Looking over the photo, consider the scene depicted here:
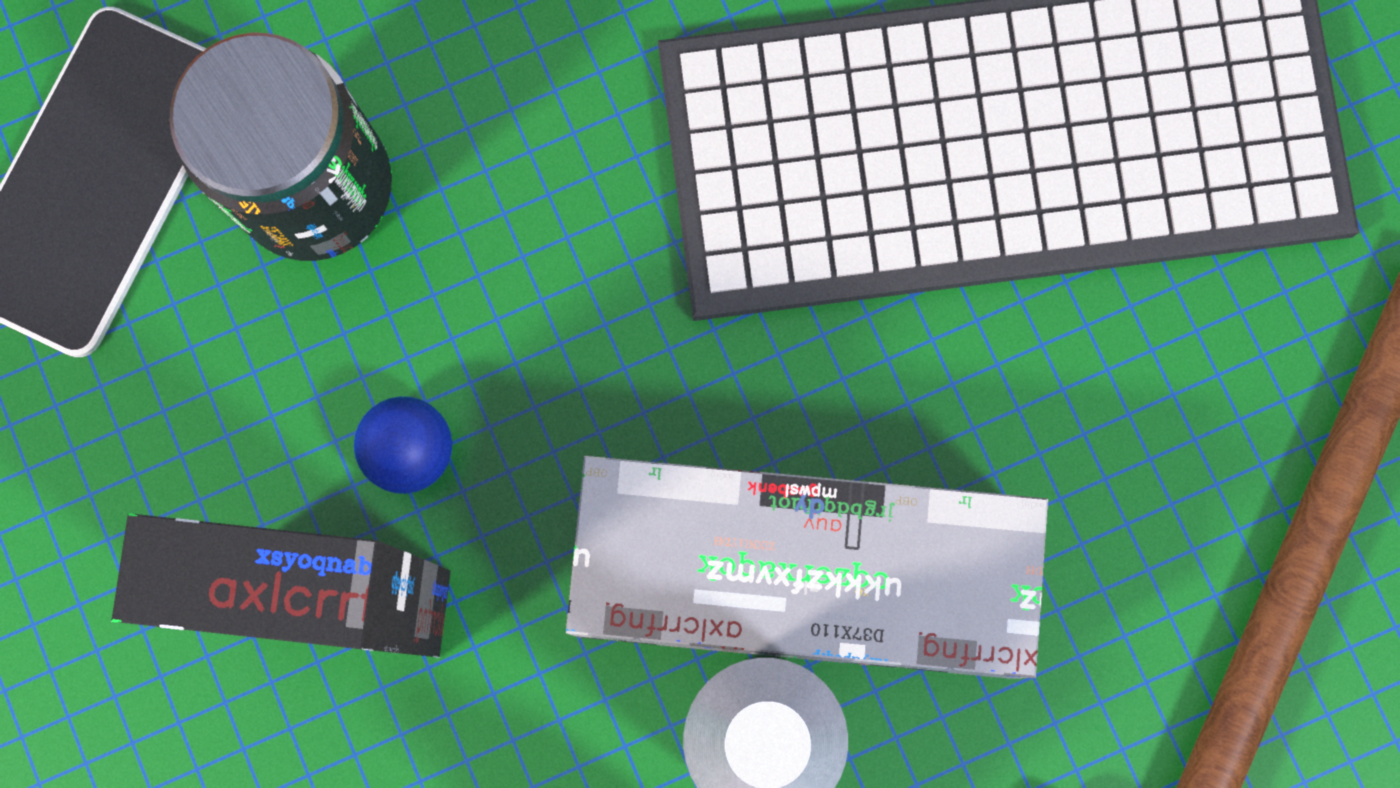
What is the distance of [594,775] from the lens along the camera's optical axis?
2.797 feet

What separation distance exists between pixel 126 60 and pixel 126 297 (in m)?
0.110

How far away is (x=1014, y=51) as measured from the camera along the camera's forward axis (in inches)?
34.80

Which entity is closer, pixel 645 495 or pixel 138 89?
pixel 645 495

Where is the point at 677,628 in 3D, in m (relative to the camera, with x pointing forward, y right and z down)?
(0.788, -0.009, 0.095)

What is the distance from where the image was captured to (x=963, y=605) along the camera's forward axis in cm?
78.7

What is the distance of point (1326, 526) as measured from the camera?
2.748 ft

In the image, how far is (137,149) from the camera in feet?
2.923

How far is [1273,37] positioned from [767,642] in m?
0.362

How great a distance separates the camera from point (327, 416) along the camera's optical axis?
0.879 meters

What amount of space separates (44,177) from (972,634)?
1.531ft

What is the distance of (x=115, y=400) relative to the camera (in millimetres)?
882

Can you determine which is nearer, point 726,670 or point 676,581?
point 726,670

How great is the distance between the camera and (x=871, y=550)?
2.595 feet

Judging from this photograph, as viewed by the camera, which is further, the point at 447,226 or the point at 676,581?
the point at 447,226

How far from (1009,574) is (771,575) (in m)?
0.097

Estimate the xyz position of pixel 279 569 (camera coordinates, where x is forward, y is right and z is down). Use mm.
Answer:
(688, -149, 62)
